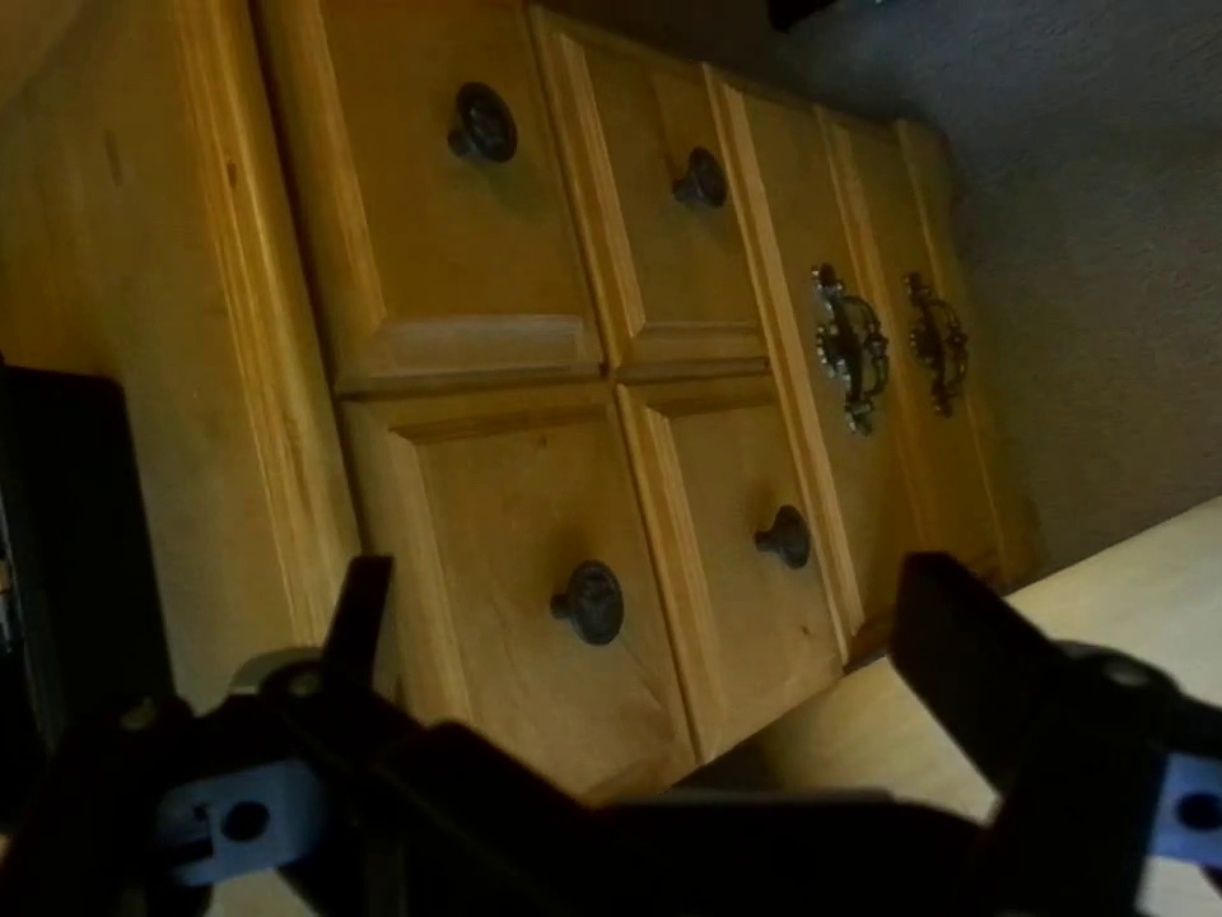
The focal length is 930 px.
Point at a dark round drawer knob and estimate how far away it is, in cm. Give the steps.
Location: (593, 601)
Edges: (573, 630), (615, 577)
Apparent size = sqrt((615 - 573)**2 + (630 - 577)**2) = 68 px
Actual size ~ 2.7 cm
Depth = focal length * actual size / apparent size = 930 * 2.7 / 68 = 36.9 cm
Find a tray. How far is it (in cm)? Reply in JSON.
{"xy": [93, 534], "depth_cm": 32.5}
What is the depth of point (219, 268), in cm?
29.0
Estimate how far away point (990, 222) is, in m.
0.785
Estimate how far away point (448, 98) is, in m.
0.366
